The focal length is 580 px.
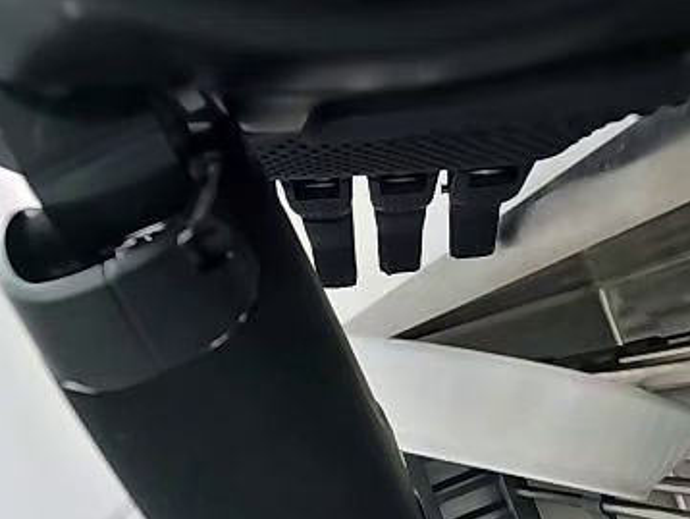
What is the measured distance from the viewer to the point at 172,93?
55 mm

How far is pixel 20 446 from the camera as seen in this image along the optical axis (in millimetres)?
452

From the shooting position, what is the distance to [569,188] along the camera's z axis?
0.146m

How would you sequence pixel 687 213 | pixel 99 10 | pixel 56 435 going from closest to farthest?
pixel 99 10
pixel 687 213
pixel 56 435

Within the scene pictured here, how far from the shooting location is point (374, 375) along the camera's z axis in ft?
0.524

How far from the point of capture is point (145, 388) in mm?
54

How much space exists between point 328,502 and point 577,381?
102 mm

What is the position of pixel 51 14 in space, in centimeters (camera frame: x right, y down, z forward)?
(-2.2, -1.8, 4.6)

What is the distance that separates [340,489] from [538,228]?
113 millimetres

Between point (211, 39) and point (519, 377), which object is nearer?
point (211, 39)

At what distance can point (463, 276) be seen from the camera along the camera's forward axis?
18.0 cm

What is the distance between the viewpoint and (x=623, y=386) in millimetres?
146

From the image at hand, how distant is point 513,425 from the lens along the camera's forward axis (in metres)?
0.150

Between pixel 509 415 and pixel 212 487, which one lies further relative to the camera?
pixel 509 415

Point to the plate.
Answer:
(532, 413)

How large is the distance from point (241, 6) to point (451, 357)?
4.66 inches

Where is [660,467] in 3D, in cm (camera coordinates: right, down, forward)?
(8.3, 5.5, 15.3)

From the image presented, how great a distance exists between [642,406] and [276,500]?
0.388ft
